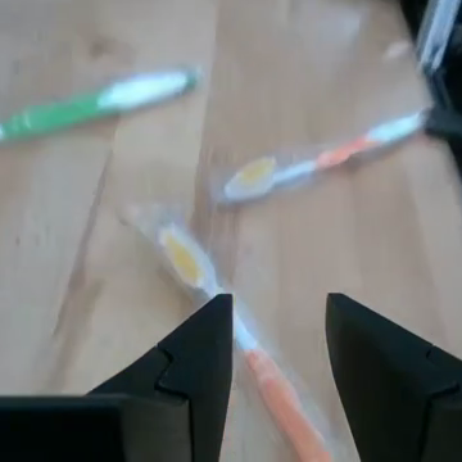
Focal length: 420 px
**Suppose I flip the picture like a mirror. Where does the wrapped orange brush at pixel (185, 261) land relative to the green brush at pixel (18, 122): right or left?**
left

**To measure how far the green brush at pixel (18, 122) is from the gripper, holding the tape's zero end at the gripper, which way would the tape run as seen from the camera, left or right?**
left

